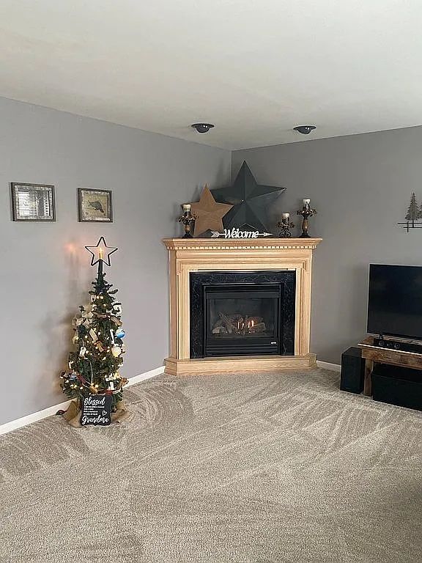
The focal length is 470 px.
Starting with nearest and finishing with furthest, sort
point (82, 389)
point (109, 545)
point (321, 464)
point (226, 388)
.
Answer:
point (109, 545) < point (321, 464) < point (82, 389) < point (226, 388)

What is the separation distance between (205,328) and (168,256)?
0.87m

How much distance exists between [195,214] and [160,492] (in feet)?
9.82

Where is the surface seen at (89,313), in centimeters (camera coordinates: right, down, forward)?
(-102, 27, 398)

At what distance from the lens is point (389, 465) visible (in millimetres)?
3152

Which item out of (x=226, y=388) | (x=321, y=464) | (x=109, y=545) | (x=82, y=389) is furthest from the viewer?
(x=226, y=388)

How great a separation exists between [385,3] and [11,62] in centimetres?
198

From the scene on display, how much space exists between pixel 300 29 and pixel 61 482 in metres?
2.86

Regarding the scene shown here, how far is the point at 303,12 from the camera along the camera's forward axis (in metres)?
2.03

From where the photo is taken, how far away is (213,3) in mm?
1950

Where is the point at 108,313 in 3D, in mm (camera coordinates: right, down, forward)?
(-827, 256, 3807)

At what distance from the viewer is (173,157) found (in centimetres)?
495

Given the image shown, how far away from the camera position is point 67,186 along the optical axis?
396 cm

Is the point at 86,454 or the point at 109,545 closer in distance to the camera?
the point at 109,545

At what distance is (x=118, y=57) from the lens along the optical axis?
2.58m

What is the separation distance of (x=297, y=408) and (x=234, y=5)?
314 cm

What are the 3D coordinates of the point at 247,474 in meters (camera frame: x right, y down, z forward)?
(0.23, 1.23, 3.03)

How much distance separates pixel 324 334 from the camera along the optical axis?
5203 millimetres

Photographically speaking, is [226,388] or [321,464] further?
[226,388]

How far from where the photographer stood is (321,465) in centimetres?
315

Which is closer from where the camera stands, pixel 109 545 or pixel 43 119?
pixel 109 545

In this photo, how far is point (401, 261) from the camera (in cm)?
461

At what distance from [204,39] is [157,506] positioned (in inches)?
98.6
